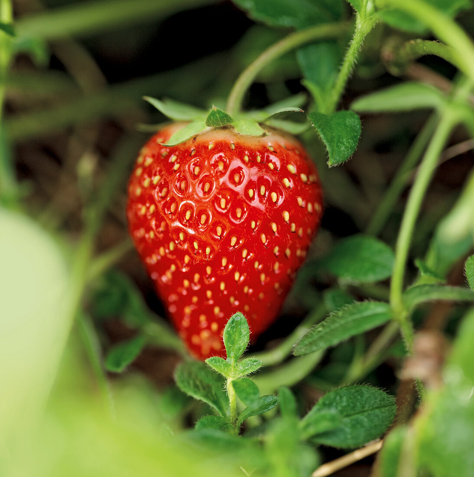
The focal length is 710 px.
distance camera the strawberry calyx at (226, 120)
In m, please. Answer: About 0.113 metres
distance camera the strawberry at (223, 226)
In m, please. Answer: About 0.112 metres
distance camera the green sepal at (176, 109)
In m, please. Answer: About 0.121 metres
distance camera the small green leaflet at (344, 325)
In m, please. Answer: About 0.101 metres
